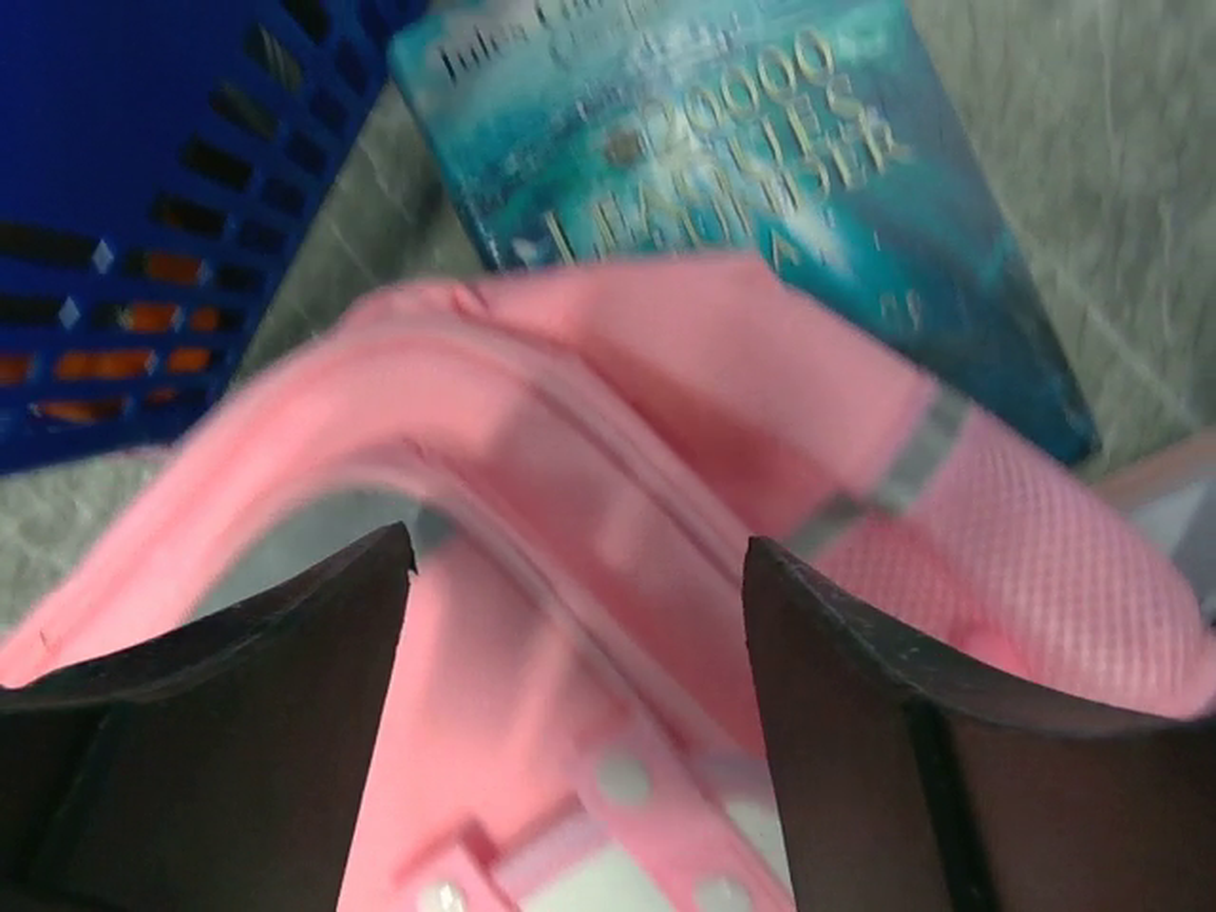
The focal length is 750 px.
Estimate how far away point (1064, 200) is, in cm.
24.5
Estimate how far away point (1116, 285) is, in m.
0.244
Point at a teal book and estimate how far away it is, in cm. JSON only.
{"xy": [597, 128], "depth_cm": 23.5}
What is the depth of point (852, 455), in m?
0.170
